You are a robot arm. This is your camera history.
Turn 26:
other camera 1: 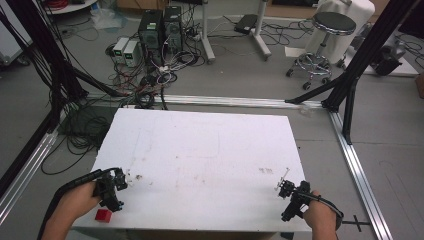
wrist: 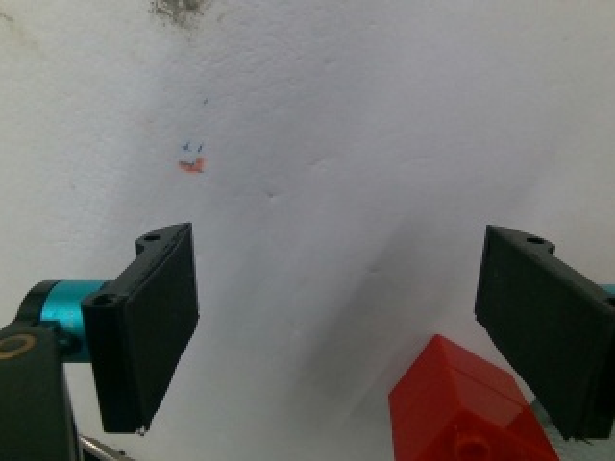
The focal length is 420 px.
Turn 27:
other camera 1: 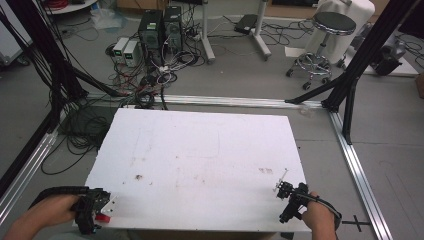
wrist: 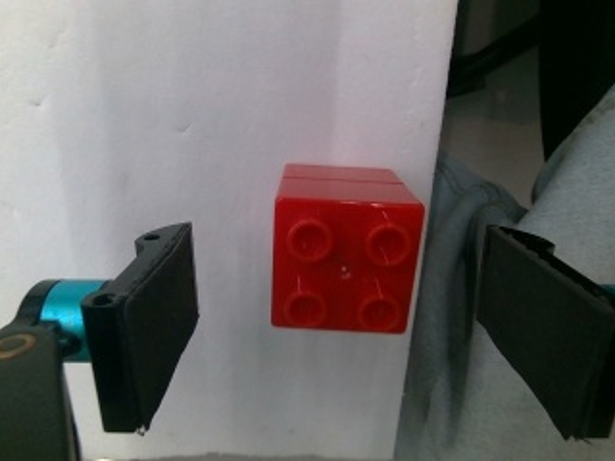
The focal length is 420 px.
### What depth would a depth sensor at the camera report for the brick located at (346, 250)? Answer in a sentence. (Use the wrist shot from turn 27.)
The depth of the brick located at (346, 250) is 3.6 inches.

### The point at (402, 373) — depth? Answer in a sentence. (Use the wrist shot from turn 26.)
Measured from the camera, the point at (402, 373) is 5.9 inches away.

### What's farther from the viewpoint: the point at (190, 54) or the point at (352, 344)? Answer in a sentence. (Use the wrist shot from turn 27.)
Of the point at (190, 54) and the point at (352, 344), the one with the larger depth is the point at (352, 344).

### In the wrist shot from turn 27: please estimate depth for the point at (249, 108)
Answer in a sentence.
The distance between the lens and the point at (249, 108) is 4.7 inches.

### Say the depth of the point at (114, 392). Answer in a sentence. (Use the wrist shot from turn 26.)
From the lens, the point at (114, 392) is about 2.7 inches away.

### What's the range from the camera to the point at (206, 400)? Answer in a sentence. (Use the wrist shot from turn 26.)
The distance from the camera to the point at (206, 400) is 6.4 inches.

